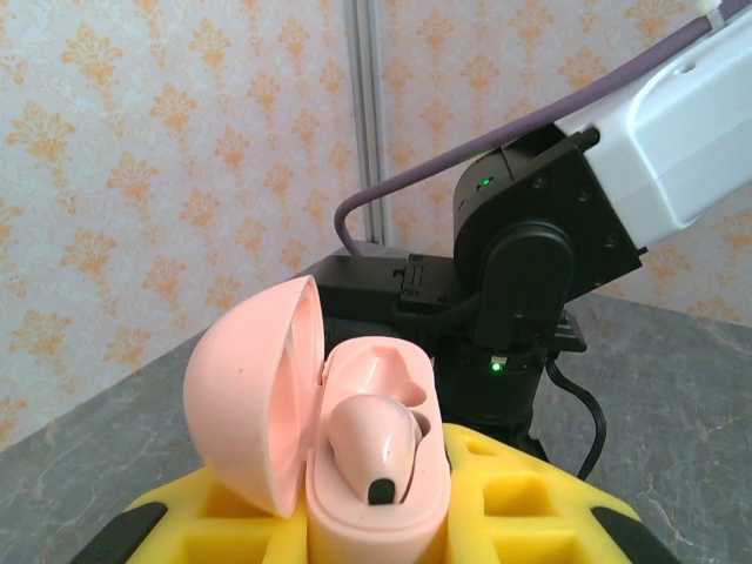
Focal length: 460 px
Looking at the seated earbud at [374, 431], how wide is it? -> 0.011 metres
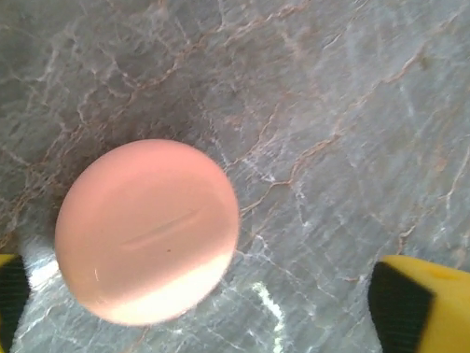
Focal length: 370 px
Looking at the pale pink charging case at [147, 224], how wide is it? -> 0.047 metres
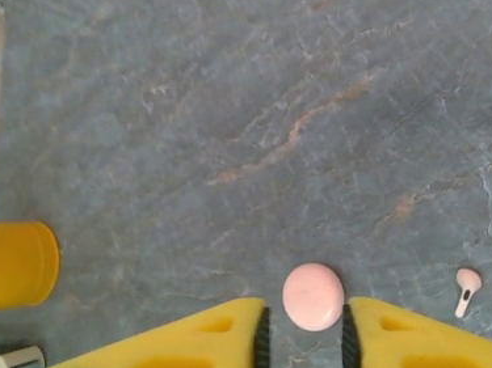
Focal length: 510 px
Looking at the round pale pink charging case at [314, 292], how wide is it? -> 0.046 metres
